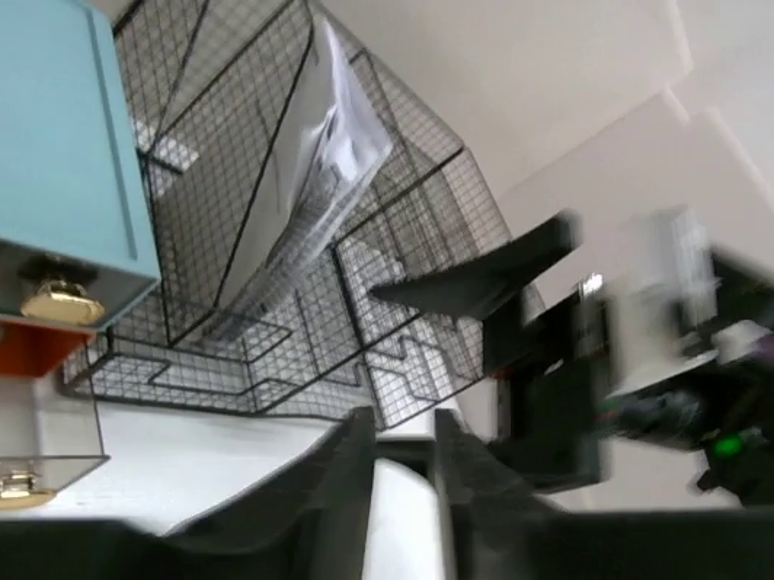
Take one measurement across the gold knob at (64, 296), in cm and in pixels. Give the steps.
Actual size ≈ 2.3 cm
Edges: (61, 321), (67, 282)
Size in the image = sqrt((67 - 61)^2 + (321 - 282)^2) = 39 px
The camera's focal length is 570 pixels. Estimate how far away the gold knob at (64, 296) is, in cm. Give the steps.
Depth = focal length * actual size / size in the image = 570 * 2.3 / 39 = 33.6 cm
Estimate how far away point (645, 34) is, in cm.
75.4
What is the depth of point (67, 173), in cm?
32.0
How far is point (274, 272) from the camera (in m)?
0.474
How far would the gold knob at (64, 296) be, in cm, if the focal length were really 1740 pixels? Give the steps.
Depth = focal length * actual size / size in the image = 1740 * 2.3 / 39 = 102.6 cm
